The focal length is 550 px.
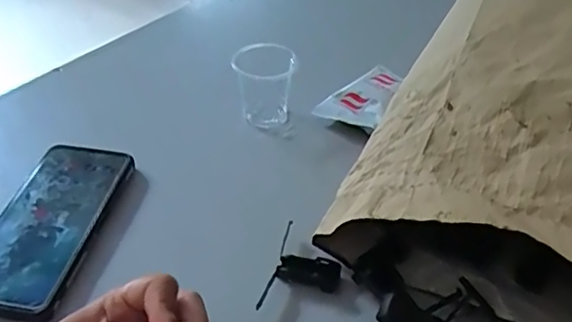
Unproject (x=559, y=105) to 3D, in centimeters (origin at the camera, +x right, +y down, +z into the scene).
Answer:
(20.7, -4.2, 42.1)

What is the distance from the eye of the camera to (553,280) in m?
0.40

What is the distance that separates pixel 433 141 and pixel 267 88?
180 mm

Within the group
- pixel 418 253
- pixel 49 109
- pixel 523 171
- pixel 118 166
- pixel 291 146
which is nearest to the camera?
pixel 523 171

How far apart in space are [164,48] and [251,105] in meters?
0.28

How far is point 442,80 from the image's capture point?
47.1 cm

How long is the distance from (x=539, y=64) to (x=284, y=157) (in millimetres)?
240

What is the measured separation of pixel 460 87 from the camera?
459 mm

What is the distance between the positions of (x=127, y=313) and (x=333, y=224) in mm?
164

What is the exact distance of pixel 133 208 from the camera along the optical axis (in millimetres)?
467

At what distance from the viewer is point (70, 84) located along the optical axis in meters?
0.68

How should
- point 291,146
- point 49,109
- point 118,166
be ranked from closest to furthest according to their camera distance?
1. point 118,166
2. point 291,146
3. point 49,109

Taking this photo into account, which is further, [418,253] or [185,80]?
[185,80]

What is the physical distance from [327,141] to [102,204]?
226mm

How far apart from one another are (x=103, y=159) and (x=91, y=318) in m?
0.21

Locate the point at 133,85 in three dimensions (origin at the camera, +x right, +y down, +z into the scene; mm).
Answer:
(-220, -109, 800)

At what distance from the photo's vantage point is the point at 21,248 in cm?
42.3

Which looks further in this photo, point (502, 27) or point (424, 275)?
point (502, 27)

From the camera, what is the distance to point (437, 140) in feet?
1.37

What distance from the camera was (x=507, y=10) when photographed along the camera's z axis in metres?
0.53

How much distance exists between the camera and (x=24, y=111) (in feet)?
2.16

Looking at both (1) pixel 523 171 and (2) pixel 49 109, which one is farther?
(2) pixel 49 109

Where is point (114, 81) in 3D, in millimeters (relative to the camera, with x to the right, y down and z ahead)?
(-235, -109, 761)
